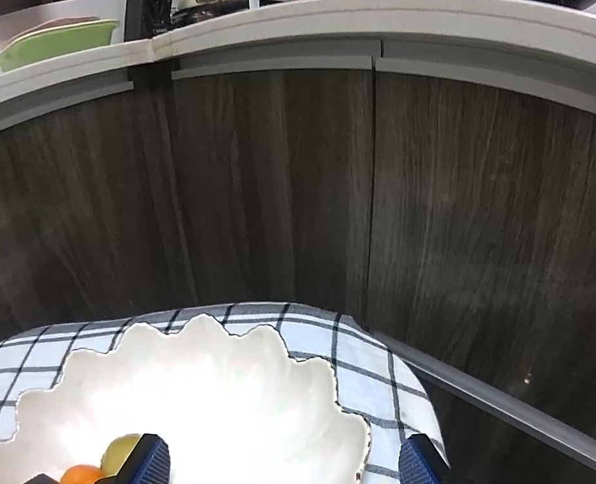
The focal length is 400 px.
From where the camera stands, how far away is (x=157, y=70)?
57.9 centimetres

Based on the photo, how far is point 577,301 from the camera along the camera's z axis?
292 millimetres

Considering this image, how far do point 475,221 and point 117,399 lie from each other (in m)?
0.365

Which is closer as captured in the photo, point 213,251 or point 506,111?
point 506,111

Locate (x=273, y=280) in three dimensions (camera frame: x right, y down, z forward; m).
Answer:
(-0.036, 0.057, 0.584)

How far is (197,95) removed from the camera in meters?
0.540

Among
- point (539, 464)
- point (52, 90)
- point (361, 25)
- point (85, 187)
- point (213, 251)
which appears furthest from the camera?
point (213, 251)

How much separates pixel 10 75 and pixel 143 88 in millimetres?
225

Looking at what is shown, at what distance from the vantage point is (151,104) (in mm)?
594

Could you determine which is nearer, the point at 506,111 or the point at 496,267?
the point at 506,111

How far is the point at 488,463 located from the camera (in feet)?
1.342

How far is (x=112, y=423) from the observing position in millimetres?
291

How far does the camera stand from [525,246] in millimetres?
317

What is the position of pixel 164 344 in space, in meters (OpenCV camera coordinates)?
(-0.118, 0.088, 0.327)

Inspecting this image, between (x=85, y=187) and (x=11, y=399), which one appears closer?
(x=11, y=399)

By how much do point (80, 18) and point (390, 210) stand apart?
0.778 meters

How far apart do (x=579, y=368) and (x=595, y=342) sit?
35 mm

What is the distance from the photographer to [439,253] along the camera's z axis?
38.5cm

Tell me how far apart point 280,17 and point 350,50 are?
83 mm

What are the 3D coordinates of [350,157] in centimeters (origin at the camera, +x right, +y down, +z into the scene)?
(5.6, -9.2, 41.6)

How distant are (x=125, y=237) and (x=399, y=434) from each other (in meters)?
0.529

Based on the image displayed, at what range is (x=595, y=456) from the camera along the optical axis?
298mm

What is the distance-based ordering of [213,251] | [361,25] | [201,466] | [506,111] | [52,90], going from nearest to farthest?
[201,466], [506,111], [361,25], [52,90], [213,251]
